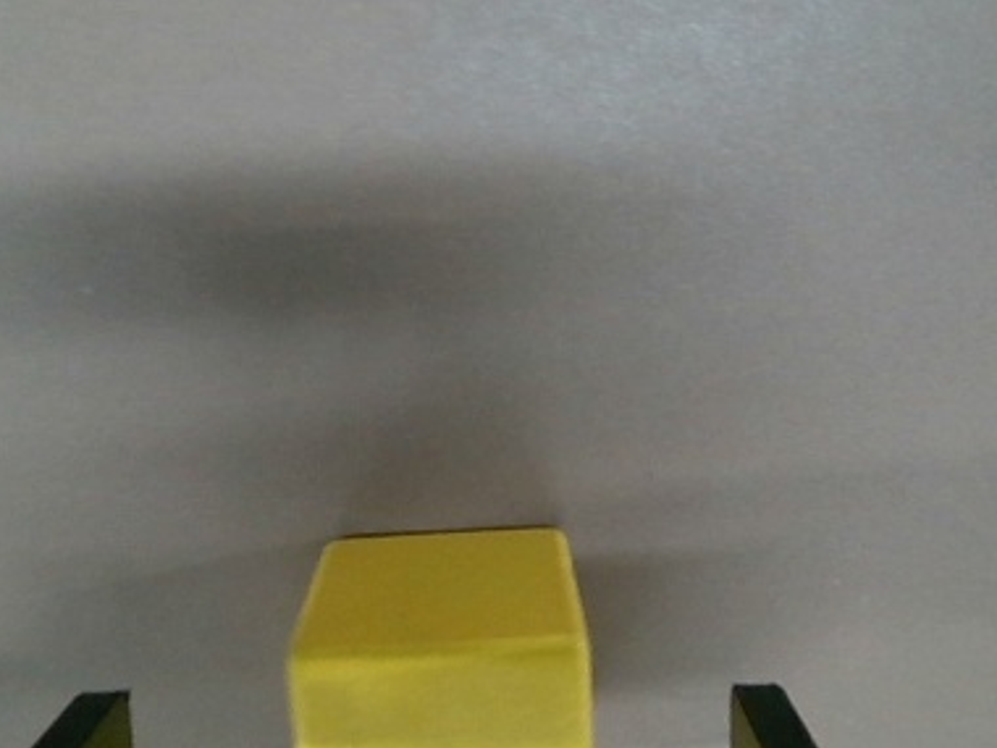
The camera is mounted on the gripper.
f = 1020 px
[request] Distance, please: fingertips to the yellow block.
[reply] 0.9 cm.
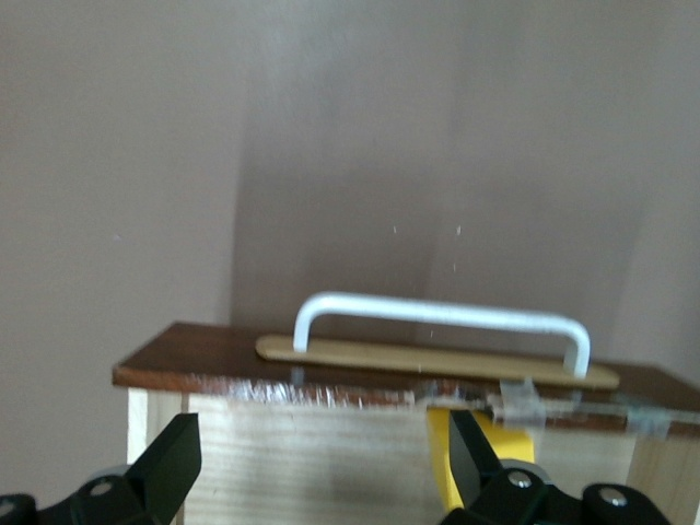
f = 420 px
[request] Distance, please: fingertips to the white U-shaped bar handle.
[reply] 7.0 cm.
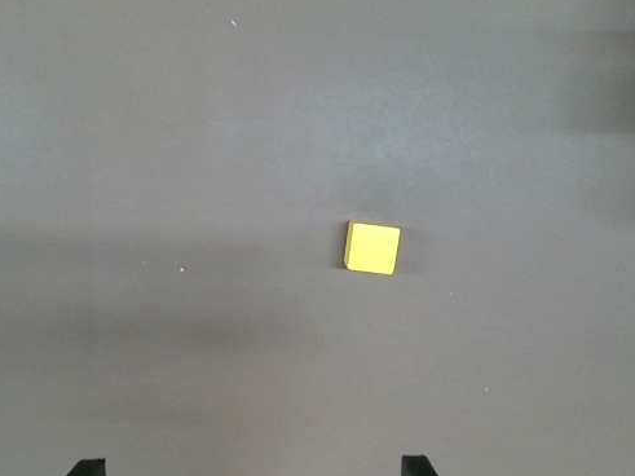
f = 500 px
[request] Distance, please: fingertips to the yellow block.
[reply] 39.3 cm.
